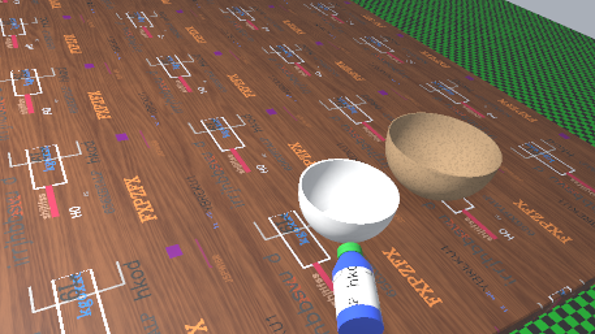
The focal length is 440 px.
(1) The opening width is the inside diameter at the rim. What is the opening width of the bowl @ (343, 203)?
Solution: 121 mm
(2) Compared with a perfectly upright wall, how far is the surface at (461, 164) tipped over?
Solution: 42°
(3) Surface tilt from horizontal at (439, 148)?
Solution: 53°
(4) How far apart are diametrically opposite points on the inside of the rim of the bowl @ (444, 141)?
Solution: 161 mm
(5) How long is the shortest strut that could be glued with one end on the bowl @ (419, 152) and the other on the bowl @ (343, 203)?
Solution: 35 mm
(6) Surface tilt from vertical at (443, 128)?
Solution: 8°
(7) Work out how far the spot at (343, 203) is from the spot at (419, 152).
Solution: 185 mm
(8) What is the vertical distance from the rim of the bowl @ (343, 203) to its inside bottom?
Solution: 62 mm
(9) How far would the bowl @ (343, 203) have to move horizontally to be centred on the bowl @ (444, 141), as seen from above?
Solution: 179 mm
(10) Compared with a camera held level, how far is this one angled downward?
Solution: 36°
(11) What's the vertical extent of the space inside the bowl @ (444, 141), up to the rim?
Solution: 74 mm
